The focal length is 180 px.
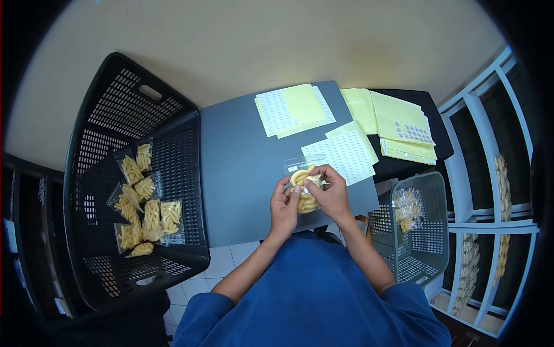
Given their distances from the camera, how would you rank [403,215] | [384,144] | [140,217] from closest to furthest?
[140,217] → [384,144] → [403,215]

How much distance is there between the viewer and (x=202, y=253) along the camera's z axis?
0.492 metres

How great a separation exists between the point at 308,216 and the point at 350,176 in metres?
0.184

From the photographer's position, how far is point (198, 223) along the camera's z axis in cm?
52.0

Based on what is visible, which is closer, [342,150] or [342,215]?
[342,215]

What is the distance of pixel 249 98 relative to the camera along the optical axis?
0.576 meters

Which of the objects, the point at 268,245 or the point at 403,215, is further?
the point at 403,215

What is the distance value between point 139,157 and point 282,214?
1.935 feet

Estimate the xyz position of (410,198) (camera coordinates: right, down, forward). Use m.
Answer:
(0.807, 0.088, 0.817)

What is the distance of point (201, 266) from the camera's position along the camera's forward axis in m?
0.459

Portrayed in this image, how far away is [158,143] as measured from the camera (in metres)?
0.565

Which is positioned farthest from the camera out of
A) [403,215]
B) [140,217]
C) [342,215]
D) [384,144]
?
[403,215]

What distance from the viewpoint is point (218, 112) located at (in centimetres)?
58.0

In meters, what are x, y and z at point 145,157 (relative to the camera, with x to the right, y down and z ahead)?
(-0.492, -0.102, 0.548)

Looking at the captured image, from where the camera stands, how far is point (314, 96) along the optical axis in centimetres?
55.8

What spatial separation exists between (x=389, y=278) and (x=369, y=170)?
0.340m

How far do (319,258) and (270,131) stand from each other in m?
0.398

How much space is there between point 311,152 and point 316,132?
0.075m

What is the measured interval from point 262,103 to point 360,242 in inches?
20.41

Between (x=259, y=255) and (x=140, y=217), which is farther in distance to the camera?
(x=140, y=217)

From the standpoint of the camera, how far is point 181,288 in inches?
48.09

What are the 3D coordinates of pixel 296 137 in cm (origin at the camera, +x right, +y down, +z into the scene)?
(7.3, -14.9, 55.4)

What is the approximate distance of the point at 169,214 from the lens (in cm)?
50.2
